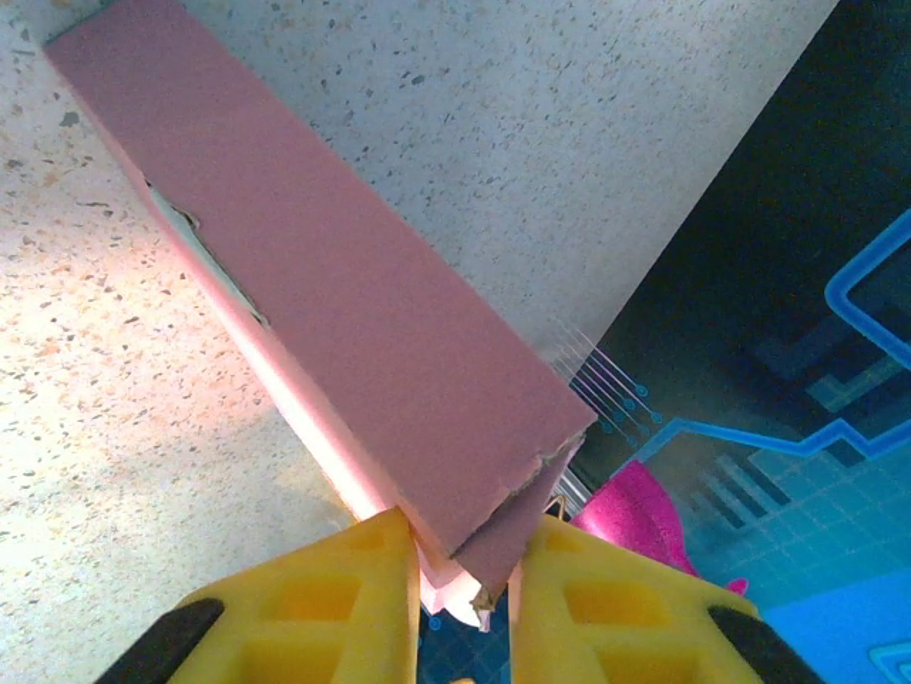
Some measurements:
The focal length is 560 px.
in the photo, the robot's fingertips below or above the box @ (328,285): below
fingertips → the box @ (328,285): 4.9 centimeters
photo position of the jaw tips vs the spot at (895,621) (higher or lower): higher
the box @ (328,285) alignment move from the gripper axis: left: 2.2 centimeters / up: 4.0 centimeters
